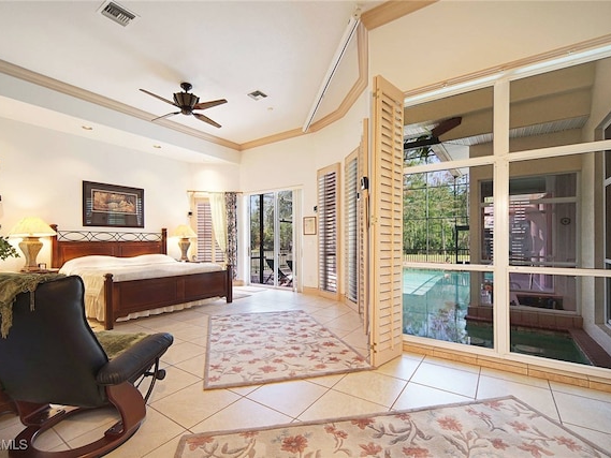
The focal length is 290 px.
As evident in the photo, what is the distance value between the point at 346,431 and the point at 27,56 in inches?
208

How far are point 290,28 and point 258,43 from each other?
18.1 inches

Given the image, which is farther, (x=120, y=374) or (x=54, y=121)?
(x=54, y=121)

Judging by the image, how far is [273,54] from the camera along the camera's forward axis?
3.62 m

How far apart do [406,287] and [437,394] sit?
1.08 meters

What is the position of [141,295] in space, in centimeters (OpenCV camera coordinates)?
(-231, 94, 403)

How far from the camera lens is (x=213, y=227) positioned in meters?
6.94

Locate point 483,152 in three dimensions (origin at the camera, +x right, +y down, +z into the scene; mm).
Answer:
(1647, -705, 2754)

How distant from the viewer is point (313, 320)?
4.14 m

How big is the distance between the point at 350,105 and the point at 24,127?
17.0 feet

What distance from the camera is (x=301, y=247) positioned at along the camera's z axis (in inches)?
245

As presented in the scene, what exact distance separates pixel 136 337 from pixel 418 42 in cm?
357

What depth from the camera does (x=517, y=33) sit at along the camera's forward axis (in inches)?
95.5

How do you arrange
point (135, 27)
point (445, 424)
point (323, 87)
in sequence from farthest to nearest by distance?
point (323, 87) > point (135, 27) > point (445, 424)

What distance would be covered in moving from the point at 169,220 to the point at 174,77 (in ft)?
11.0

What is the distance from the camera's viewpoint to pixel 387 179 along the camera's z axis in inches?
107

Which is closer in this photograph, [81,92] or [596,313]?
[596,313]

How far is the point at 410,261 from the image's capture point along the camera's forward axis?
10.0ft

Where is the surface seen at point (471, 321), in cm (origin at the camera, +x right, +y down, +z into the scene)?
(163, 91, 292)

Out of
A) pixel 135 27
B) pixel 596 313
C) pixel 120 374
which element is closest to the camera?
pixel 120 374

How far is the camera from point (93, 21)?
300cm

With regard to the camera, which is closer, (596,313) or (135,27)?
(596,313)

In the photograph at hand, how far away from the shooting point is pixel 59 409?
1944mm
